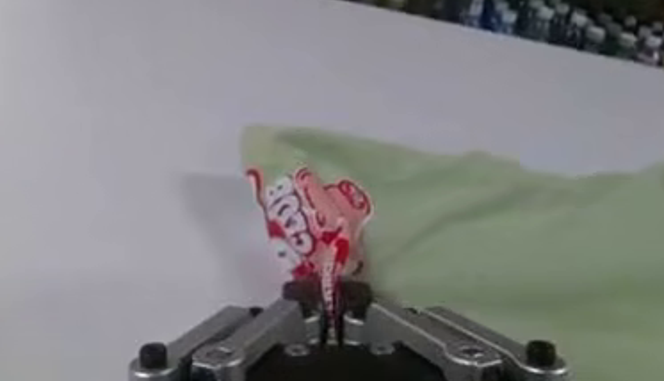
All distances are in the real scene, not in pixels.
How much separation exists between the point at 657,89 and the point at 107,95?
444 mm

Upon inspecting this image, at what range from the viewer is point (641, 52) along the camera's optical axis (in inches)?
56.09

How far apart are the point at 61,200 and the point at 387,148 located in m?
0.167

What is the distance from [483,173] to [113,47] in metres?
0.234

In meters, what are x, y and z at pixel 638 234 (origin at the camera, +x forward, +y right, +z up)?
(0.316, 0.158, -0.022)

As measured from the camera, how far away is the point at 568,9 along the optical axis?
1.425 m

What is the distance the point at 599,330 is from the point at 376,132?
15.3 cm

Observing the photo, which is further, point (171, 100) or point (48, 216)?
point (171, 100)

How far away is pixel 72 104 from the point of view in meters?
0.294

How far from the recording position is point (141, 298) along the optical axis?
0.211 meters

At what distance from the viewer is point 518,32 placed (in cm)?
139.9

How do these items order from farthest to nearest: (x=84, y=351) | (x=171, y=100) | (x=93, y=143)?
(x=171, y=100), (x=93, y=143), (x=84, y=351)

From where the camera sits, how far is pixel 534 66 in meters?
0.486

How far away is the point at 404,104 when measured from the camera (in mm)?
384

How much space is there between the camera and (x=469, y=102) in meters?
0.408

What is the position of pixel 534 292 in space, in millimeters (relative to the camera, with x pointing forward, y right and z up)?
(268, 89, -44)

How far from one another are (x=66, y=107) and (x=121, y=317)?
0.138 m

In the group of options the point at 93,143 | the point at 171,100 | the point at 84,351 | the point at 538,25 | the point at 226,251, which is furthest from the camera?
the point at 538,25

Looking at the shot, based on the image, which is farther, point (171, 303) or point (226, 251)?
point (226, 251)

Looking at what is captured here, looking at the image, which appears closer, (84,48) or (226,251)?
(226,251)

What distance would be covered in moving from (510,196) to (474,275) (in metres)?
0.069

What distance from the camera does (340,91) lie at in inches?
14.82

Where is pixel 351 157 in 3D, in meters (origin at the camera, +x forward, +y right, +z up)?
(0.311, 0.010, 0.018)
